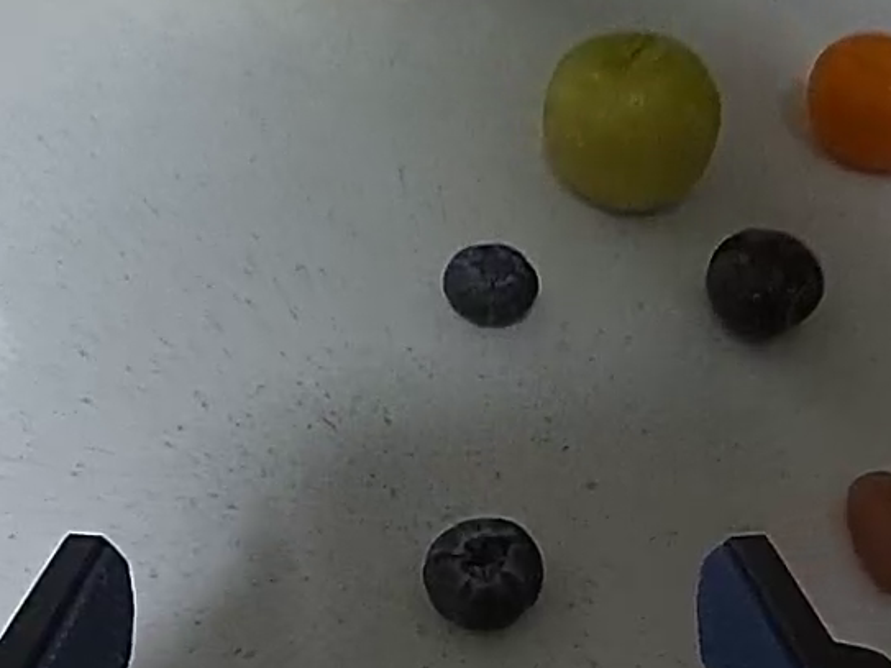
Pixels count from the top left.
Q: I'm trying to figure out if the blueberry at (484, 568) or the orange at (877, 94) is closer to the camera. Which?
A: blueberry
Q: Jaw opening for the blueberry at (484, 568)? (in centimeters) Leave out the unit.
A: 2.2
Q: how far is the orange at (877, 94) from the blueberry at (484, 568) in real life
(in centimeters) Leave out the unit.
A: 18.5
